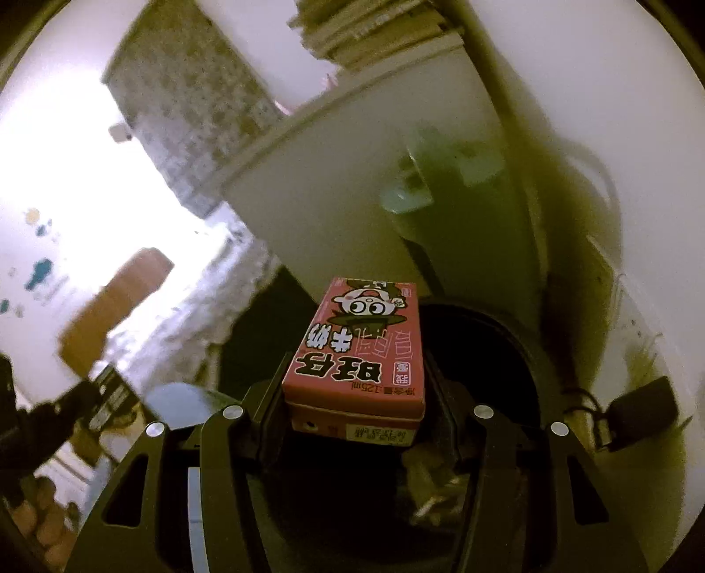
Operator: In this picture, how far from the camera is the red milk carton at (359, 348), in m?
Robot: The depth is 0.109 m.
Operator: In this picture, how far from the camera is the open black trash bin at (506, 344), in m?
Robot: The depth is 0.202 m.
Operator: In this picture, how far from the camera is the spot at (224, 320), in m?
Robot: The depth is 0.784 m.
